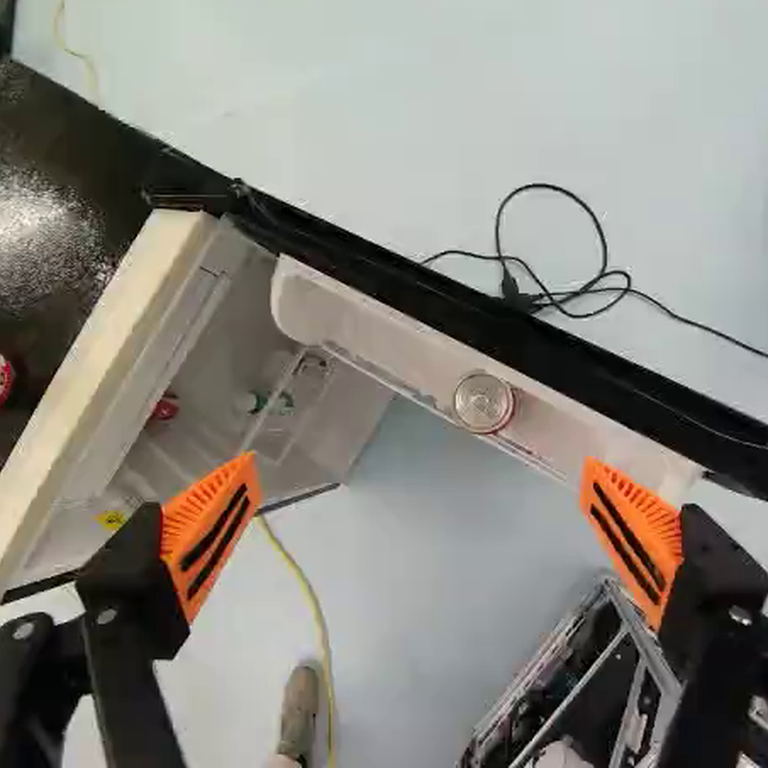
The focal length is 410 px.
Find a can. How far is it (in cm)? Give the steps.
Location: (484, 400)
Edge pixels: (453, 403), (514, 403)
Apparent size = 514 - 453 = 61 px
True size ≈ 5.2 cm
Distance from the camera = focal length · true size / apparent size = 410 · 5.2 / 61 = 35.0 cm
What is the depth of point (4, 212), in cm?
42.4
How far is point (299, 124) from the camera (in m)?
1.31
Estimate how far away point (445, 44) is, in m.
1.23
